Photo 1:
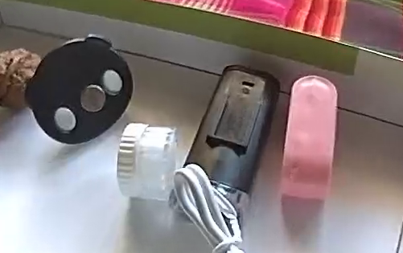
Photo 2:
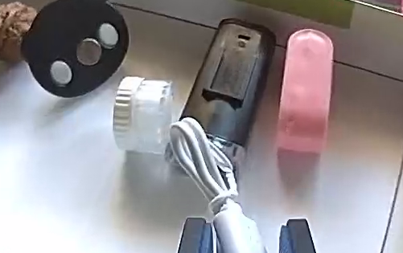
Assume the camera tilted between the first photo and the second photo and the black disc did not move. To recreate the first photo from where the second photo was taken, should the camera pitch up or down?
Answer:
up
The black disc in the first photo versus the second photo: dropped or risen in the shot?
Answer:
dropped
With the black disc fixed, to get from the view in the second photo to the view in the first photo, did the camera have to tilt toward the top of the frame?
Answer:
yes
